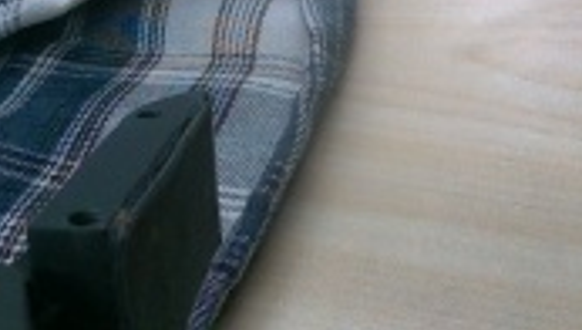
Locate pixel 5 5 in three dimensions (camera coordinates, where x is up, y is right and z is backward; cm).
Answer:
(4.4, -7.7, -20.4)

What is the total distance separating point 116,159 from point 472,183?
0.091m

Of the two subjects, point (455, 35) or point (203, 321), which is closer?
point (203, 321)

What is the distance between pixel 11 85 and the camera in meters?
0.199

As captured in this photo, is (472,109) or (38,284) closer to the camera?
(38,284)

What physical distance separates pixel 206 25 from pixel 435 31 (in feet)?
0.202

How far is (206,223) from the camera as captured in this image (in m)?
0.099

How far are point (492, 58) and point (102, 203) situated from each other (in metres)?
0.127

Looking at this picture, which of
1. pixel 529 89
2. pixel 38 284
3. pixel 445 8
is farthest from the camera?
pixel 445 8

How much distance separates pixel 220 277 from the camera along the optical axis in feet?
0.473

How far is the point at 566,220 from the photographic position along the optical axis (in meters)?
0.143

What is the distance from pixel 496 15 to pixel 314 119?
0.060m

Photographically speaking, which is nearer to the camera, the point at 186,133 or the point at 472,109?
the point at 186,133

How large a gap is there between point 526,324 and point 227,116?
84 millimetres

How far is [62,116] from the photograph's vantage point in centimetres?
18.7

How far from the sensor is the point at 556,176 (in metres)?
0.151

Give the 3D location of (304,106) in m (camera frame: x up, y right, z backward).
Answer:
(0.014, 0.003, -0.171)

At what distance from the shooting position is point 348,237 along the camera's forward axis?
0.153 metres

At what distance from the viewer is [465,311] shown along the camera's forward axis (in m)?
0.136

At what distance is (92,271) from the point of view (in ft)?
0.235

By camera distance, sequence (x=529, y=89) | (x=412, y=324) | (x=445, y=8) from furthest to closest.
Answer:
(x=445, y=8), (x=529, y=89), (x=412, y=324)

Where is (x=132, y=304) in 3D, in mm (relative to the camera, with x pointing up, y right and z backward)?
(-13, -15, -74)
